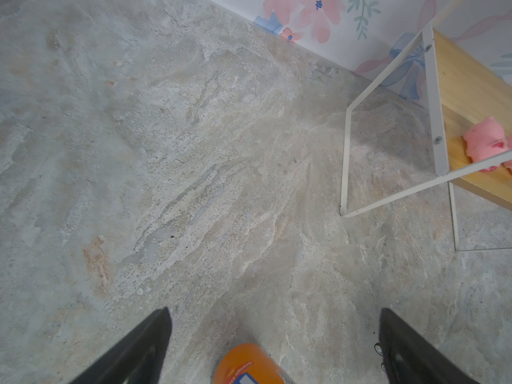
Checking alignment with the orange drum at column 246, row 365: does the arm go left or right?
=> Left
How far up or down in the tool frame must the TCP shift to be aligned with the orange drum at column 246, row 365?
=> 12.6 centimetres down
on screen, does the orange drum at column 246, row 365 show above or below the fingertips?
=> Below
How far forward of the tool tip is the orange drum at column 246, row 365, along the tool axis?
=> About 4.8 centimetres
